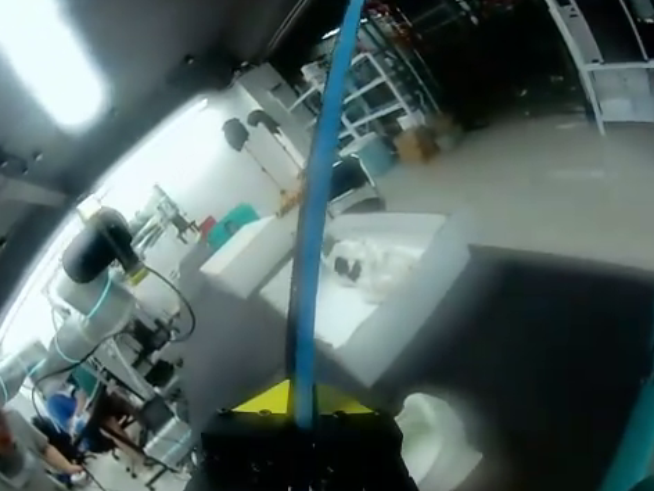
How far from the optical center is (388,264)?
0.517m

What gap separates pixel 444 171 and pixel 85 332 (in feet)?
9.438

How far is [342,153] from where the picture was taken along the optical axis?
12.521ft

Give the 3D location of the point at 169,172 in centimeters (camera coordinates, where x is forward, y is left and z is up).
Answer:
(388.4, 234.8, 115.5)

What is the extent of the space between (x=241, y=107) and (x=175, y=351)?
381.2 cm

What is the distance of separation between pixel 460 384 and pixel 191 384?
0.771 m

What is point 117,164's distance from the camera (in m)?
3.533

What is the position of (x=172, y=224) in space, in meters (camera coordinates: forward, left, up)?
(1.514, 0.882, 0.139)

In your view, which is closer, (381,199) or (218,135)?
(381,199)

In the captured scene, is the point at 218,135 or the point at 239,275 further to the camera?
the point at 218,135

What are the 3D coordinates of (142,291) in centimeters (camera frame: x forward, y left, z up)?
(354.5, 263.9, -61.6)

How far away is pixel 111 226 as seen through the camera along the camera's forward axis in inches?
12.48

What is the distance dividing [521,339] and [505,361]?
38mm

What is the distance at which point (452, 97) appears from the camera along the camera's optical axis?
305.7 cm

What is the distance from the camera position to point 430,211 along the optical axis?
7.220 feet

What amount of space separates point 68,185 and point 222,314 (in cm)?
440.1

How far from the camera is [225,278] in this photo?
3.271ft

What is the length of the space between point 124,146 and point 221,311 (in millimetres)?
4103

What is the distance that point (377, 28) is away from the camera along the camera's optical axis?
2471 mm

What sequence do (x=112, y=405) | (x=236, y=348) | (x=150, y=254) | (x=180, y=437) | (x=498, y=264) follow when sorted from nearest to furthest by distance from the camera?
1. (x=498, y=264)
2. (x=236, y=348)
3. (x=180, y=437)
4. (x=112, y=405)
5. (x=150, y=254)

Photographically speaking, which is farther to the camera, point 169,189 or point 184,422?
point 169,189

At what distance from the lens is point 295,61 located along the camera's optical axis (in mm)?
4397

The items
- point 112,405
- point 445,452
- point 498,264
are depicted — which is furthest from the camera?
point 112,405
